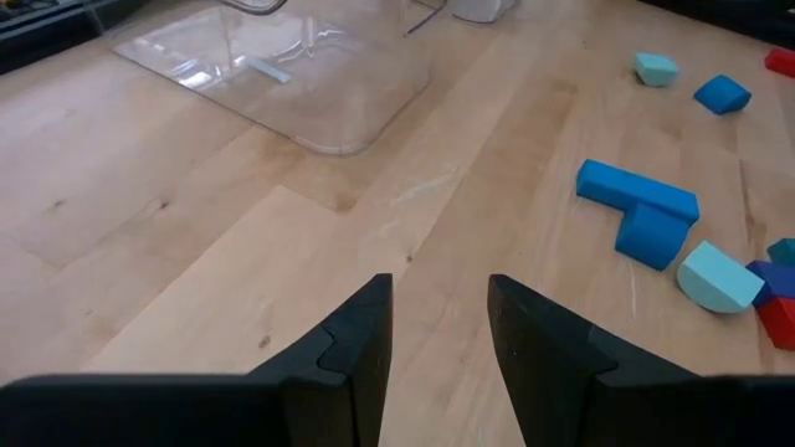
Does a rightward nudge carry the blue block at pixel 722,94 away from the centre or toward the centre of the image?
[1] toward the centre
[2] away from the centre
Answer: 2
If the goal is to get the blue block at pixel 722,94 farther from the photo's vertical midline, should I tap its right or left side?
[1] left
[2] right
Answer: 1
